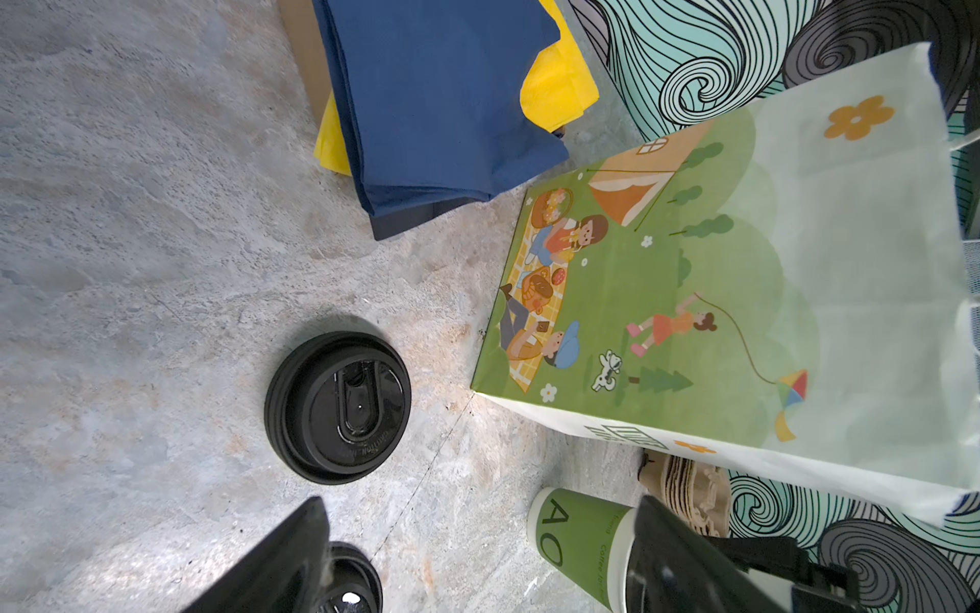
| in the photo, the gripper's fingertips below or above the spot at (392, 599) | above |
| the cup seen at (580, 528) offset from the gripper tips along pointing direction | 134 mm |
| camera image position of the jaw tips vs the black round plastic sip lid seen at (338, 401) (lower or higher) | lower |
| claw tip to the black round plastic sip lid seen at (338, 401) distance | 137 mm |
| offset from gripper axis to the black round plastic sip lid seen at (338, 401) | 83 mm to the left / 46 mm down |
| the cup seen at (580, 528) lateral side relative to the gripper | right |
